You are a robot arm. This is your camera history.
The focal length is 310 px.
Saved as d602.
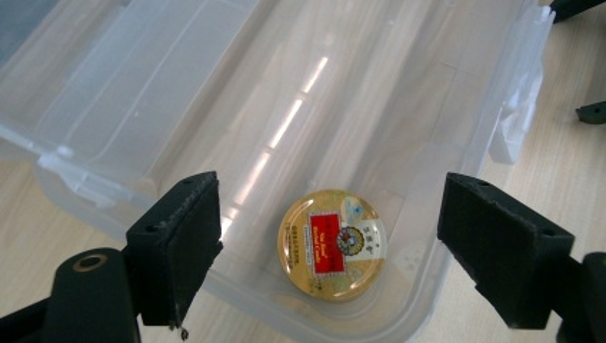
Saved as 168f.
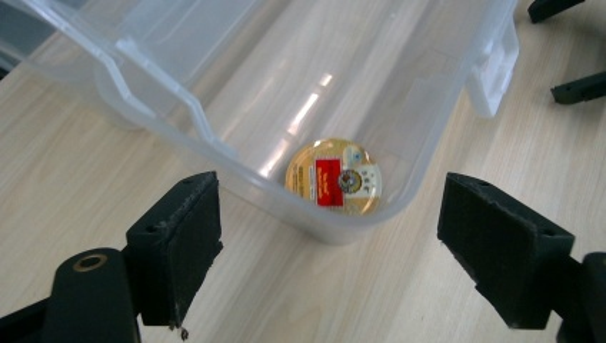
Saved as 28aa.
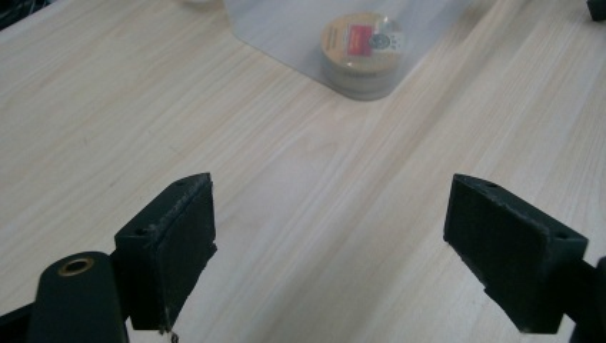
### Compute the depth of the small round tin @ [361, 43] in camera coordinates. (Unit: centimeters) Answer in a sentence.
The z-distance from the camera to the small round tin @ [361, 43] is 24.6 centimeters.

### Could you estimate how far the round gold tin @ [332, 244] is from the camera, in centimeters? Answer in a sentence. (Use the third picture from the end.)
In camera coordinates, the round gold tin @ [332, 244] has a depth of 19.9 centimeters.

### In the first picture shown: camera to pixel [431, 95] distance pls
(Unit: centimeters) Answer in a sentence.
Relative to the camera, pixel [431, 95] sits at a depth of 25.6 centimeters.

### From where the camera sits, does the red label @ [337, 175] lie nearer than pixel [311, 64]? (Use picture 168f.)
yes

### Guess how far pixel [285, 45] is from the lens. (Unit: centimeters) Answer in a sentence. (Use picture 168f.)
The camera sees pixel [285, 45] at a depth of 30.8 centimeters.

